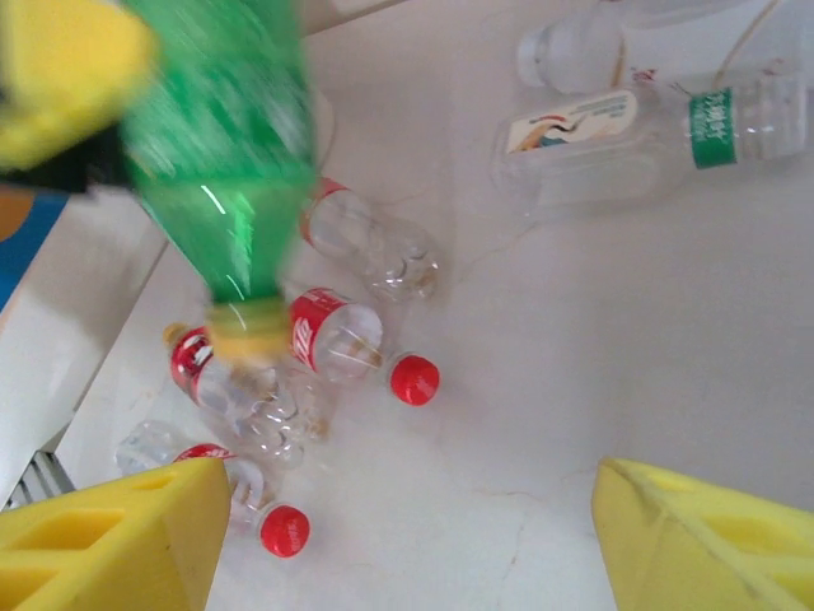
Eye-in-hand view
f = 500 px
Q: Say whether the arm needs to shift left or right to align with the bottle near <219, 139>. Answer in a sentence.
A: To center on the bottle near <219, 139>, the arm must translate left.
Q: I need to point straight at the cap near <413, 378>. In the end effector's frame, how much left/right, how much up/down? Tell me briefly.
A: It's 0.1 inches right and 4.2 inches down.
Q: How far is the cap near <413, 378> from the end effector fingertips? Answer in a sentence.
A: The gap from the gripper tips to the cap near <413, 378> is around 8.4 inches.
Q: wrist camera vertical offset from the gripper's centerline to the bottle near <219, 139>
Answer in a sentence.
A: Viewed through the wrist-mounted camera, the bottle near <219, 139> is displaced vertically from the gripper's boresight by 2.0 inches up.
